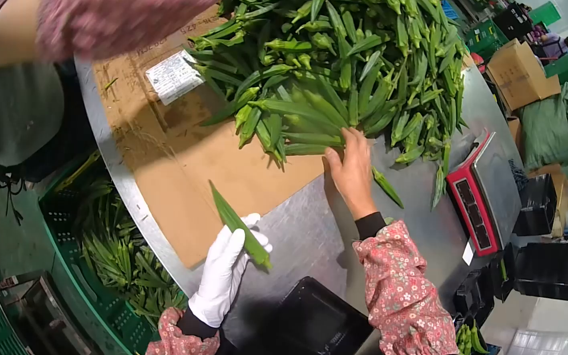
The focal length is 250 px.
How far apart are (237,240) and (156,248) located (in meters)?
0.173

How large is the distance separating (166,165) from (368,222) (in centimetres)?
35.8

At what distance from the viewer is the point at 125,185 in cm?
37.8

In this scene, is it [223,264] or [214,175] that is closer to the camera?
[223,264]

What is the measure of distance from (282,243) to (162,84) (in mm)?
382

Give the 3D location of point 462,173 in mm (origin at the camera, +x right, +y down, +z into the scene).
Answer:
(449, -10, 504)

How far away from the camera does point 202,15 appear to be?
1.514 feet

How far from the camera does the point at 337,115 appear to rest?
0.447 meters

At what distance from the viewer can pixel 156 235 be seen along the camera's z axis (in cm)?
38.1

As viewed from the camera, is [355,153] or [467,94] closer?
[355,153]

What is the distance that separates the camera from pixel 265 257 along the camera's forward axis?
1.097 ft

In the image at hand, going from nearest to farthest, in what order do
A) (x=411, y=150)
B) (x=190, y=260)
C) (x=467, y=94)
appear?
(x=190, y=260) < (x=411, y=150) < (x=467, y=94)

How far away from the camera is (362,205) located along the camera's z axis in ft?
1.236

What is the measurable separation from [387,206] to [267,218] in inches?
10.30

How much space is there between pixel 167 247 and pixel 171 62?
35.6 cm

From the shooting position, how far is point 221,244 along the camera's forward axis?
327 mm

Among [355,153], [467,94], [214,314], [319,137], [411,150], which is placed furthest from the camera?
[467,94]

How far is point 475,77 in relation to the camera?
27.54 inches

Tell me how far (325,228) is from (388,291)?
17.8cm

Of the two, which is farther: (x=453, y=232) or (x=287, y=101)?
(x=453, y=232)

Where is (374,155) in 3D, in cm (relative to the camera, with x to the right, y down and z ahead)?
(19.9, -4.8, 51.5)

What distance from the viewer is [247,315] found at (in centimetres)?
39.4

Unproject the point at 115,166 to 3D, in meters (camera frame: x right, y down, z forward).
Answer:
(-0.314, -0.019, 0.378)
